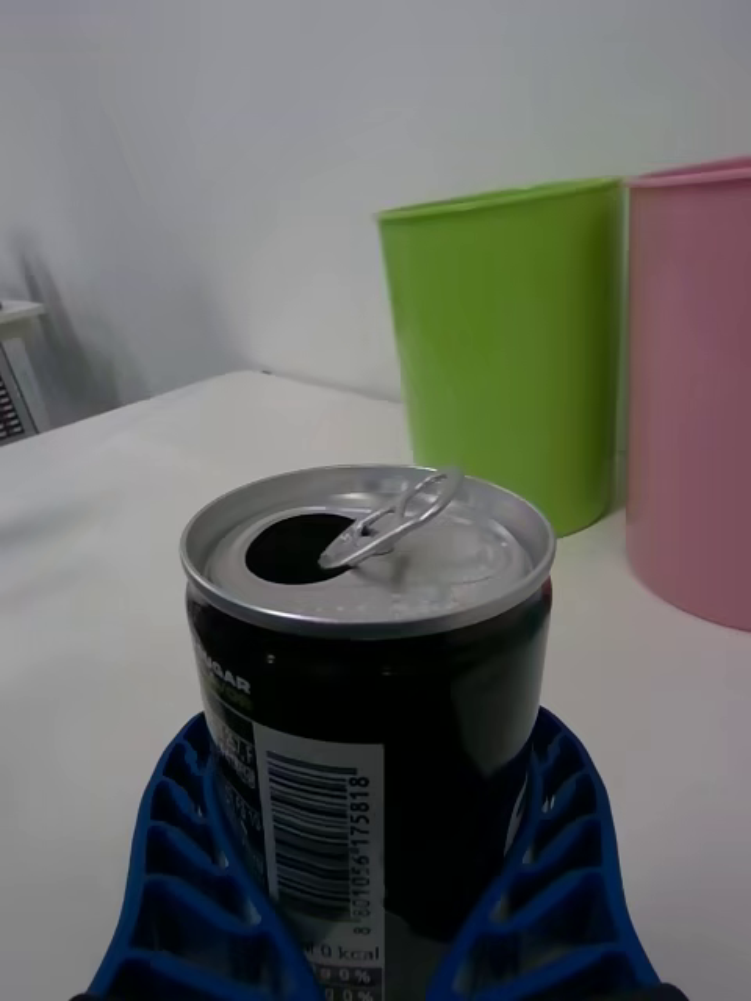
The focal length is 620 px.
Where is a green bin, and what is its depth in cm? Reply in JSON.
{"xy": [507, 338], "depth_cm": 36.6}
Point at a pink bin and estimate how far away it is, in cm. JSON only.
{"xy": [689, 449], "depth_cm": 30.4}
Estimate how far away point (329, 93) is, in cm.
62.9
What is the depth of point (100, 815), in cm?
27.8
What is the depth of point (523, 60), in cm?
46.6
